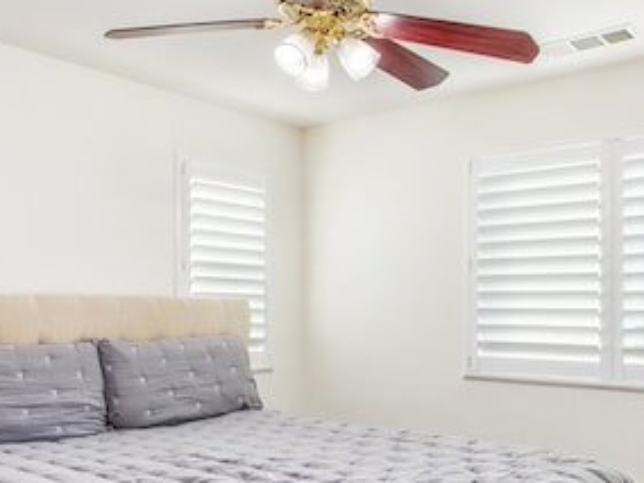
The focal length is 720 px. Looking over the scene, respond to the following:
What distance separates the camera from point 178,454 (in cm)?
251

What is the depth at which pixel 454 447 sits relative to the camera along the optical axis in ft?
8.76

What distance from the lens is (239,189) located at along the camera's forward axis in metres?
4.45

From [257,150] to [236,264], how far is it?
745 millimetres

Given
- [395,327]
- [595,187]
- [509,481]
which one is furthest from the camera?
[395,327]

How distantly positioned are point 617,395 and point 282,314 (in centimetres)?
207

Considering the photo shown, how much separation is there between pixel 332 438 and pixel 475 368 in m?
1.41

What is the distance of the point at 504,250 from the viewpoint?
3992 mm

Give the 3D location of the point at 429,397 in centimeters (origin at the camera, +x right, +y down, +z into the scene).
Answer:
(63, 93, 418)

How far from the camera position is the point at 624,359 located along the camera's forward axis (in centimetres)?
353

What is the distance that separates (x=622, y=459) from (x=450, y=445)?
1265 mm

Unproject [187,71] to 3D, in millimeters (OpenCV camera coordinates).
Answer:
(-697, -851, 3774)

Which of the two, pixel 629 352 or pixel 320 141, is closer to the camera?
pixel 629 352

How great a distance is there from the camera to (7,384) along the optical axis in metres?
2.77

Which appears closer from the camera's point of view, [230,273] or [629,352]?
[629,352]

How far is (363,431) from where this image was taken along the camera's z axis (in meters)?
3.00

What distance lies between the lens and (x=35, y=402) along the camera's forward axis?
2797 millimetres

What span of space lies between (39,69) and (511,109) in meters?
2.43

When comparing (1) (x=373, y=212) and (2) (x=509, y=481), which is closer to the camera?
(2) (x=509, y=481)

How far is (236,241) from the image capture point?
441 cm

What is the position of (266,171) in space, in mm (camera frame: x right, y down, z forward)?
(-363, -429, 4658)

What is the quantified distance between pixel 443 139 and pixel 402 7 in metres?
1.36

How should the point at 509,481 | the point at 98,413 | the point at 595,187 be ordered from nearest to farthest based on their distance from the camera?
the point at 509,481 → the point at 98,413 → the point at 595,187
